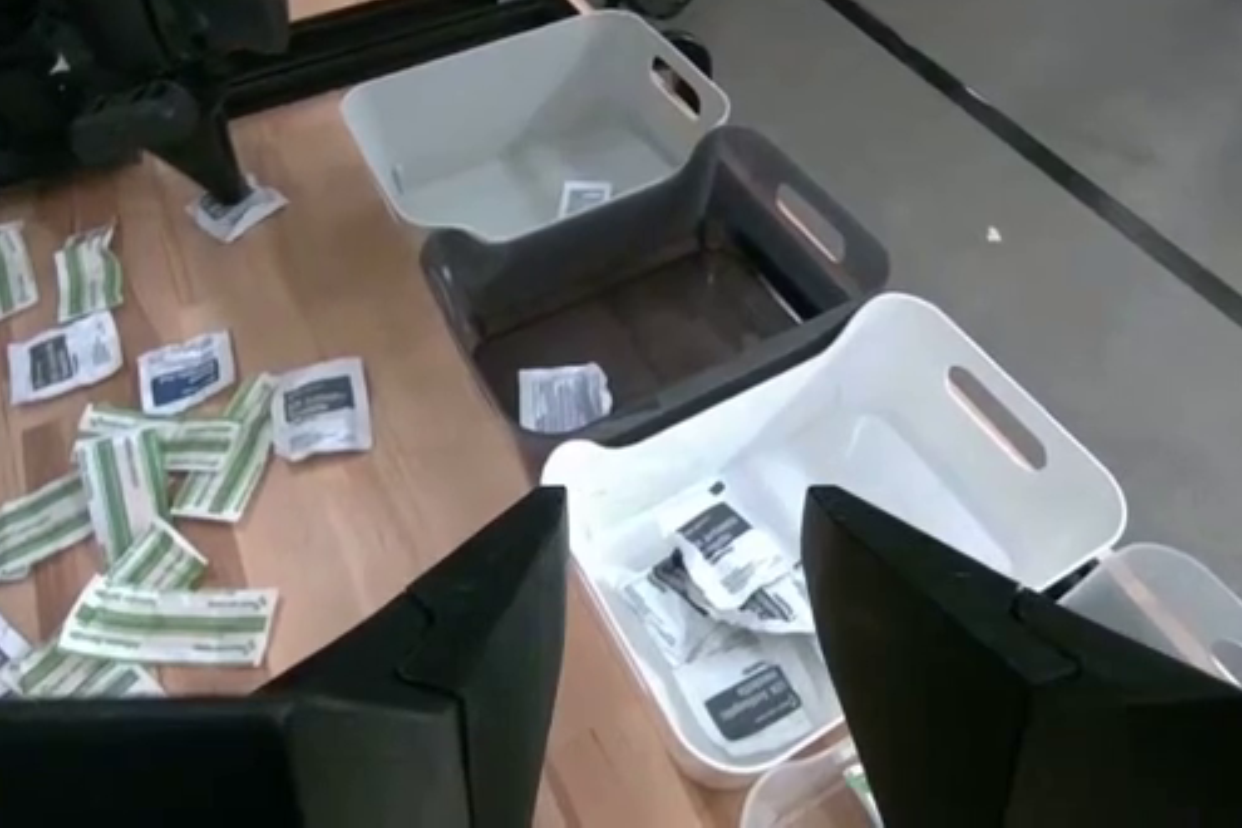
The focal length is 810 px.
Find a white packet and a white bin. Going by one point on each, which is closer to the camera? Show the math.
White packet: at (322, 400), depth ≈ 42.4 cm
White bin: at (540, 111), depth ≈ 53.9 cm
Compare the depths: 42.4 < 53.9
Closer: white packet
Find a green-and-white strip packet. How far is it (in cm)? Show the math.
Position in the image: (129, 626)
Edges: (71, 614), (268, 631)
Span in the image = √((268 − 71)² + (631 − 614)²) = 198 px
Physical span ≈ 8.8 cm
Distance = focal length × physical span ÷ span in the image = 810 × 8.8 ÷ 198 = 36.0 cm
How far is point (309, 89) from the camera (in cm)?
59.2
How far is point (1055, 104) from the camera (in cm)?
201.9
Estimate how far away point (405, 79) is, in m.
0.470
